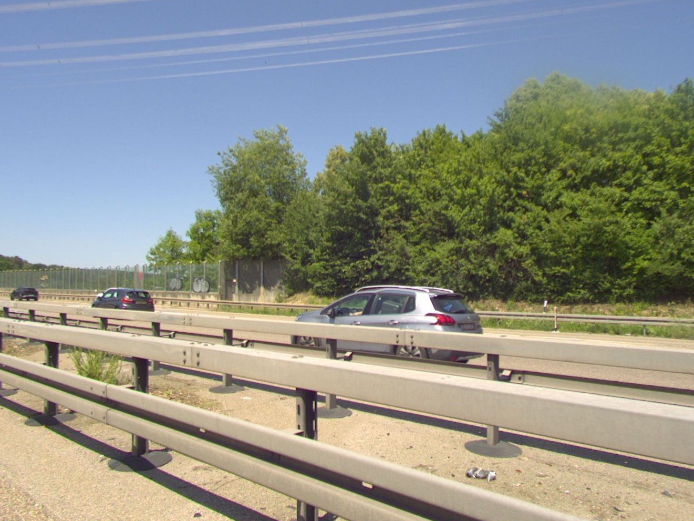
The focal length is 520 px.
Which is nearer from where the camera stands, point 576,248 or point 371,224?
point 576,248

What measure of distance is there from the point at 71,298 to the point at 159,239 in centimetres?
1293

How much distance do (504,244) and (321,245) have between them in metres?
13.0

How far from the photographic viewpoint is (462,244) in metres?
32.0

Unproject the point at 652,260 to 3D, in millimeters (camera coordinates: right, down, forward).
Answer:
(14779, -8, 25651)

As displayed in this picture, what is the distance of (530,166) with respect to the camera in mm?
29907

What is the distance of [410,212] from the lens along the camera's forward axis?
112 ft

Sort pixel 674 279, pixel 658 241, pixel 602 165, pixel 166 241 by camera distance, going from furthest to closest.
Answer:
pixel 166 241, pixel 602 165, pixel 658 241, pixel 674 279

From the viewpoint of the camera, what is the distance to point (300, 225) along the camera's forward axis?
130ft

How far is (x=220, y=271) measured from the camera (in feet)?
133

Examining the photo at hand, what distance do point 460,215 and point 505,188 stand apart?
2.97 meters

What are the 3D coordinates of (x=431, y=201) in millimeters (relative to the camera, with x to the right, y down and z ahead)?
(5182, -3507, 32432)

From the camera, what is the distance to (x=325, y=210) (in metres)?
38.4

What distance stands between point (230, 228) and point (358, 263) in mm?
12143

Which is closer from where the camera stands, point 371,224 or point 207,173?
point 371,224

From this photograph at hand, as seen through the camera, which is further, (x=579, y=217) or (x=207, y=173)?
(x=207, y=173)

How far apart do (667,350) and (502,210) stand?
27.4 meters

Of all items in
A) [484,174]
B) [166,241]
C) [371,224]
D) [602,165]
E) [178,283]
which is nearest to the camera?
[602,165]

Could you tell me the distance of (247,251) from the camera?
41.5 m

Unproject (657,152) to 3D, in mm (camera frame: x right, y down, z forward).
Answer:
(15609, -5270, 26742)

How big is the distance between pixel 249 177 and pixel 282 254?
253 inches

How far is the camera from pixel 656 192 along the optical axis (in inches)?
1012

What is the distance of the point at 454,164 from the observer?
102ft
